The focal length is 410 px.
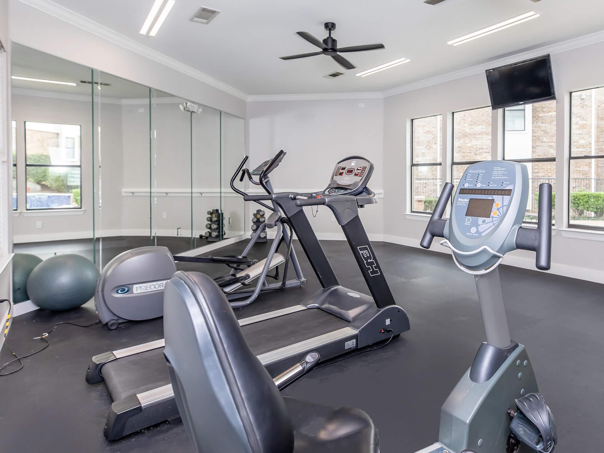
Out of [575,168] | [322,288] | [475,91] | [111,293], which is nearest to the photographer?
[111,293]

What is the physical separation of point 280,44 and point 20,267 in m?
3.63

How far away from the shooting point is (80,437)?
204 cm

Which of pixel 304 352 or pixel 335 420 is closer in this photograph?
pixel 335 420

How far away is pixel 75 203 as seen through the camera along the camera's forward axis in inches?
179

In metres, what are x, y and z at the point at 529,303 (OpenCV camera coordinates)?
(2.24, 0.76, 3.82)

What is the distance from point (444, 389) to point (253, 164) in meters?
6.52

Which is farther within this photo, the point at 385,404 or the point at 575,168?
the point at 575,168

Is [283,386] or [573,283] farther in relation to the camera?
[573,283]

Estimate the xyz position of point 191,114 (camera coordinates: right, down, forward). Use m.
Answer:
(-1.68, -1.73, 6.38)

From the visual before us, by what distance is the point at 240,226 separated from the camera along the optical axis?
25.8 ft

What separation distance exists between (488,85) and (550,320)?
354cm

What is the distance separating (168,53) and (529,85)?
15.7 feet

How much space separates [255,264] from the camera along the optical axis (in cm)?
447

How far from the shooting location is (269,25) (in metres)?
4.45

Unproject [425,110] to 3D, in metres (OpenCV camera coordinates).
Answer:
(2.14, -2.00, 6.76)

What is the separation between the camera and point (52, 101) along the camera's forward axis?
4217 mm

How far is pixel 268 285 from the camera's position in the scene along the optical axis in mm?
4487

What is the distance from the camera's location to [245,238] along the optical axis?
8.04 m

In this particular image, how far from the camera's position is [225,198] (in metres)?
7.29

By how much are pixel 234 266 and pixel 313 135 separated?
4045mm

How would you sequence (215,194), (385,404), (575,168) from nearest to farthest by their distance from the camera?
1. (385,404)
2. (575,168)
3. (215,194)

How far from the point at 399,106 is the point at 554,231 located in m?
3.56
